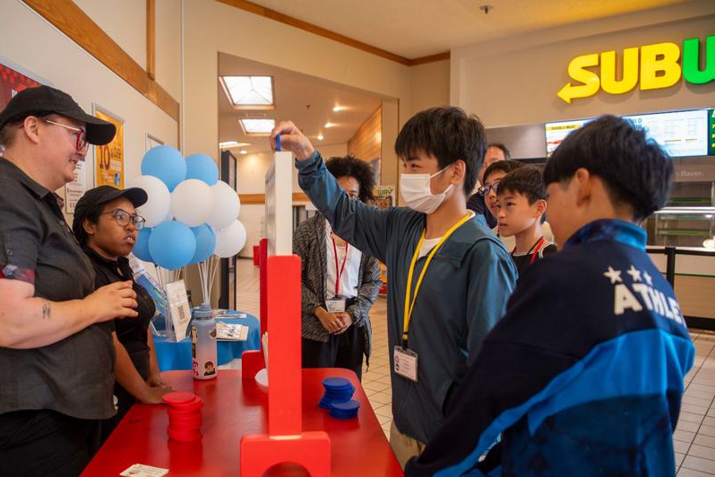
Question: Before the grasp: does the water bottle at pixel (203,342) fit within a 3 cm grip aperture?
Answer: no

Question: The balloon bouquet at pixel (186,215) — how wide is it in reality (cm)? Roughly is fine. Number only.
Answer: 53

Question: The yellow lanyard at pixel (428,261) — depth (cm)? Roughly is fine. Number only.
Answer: 146

